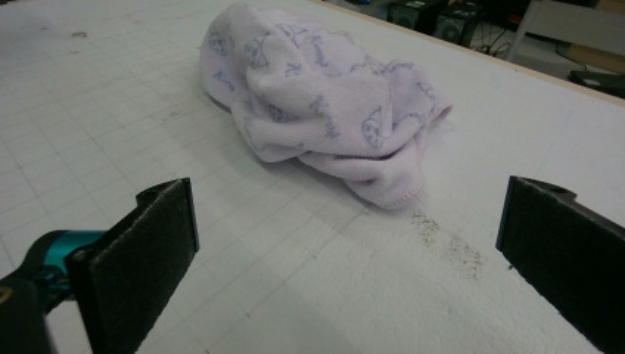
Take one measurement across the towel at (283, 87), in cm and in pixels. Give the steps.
Actual size ≈ 20.4 cm
Edges: (200, 54), (424, 143)
Size in pixels = sqrt((424 - 200)^2 + (143 - 54)^2) = 241 px
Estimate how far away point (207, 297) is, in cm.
16.2
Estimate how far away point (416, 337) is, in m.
0.15
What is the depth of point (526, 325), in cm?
15.9
